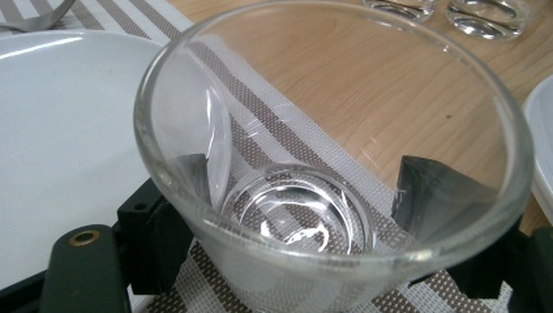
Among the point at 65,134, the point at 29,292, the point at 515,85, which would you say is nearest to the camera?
the point at 29,292

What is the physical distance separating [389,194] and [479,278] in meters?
0.059

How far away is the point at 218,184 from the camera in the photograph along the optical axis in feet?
0.369

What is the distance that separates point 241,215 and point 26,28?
238 mm

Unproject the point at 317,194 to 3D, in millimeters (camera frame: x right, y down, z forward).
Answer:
(18, 17, 121)

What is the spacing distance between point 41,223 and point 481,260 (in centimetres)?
16.0

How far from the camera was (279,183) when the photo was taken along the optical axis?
0.412 feet

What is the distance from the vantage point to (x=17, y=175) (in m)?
0.134

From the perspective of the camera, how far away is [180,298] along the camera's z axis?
0.108 metres

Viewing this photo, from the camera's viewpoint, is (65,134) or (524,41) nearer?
(65,134)

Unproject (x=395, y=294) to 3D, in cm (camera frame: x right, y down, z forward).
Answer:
(4.8, 5.5, 11.2)

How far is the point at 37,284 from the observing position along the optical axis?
0.060 meters

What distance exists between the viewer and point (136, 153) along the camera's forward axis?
5.68 inches

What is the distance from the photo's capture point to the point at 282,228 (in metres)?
0.109

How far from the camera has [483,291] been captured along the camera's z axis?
0.070 meters

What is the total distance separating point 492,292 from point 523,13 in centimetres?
27.2

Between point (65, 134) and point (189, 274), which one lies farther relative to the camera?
point (65, 134)

